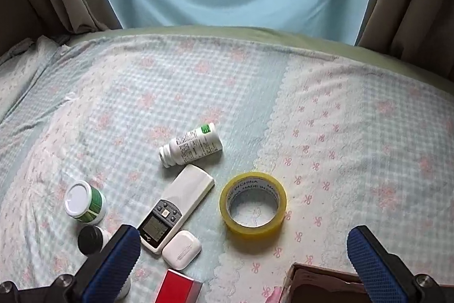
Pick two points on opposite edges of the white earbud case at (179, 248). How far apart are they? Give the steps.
Real span ≈ 4.4 cm
Edge pixels: (170, 240), (192, 261)
Apparent span = √((192 − 170)² + (261 − 240)²) = 30 px
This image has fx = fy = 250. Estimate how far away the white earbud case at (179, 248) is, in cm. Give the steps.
Depth = focal length × real span / apparent span = 250 × 4.4 / 30 = 36.7 cm
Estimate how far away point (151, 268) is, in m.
0.337
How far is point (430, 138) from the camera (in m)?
0.402
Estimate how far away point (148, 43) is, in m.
0.644
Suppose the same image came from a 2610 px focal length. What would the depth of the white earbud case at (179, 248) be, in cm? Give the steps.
Depth = focal length × real span / apparent span = 2610 × 4.4 / 30 = 382.8 cm
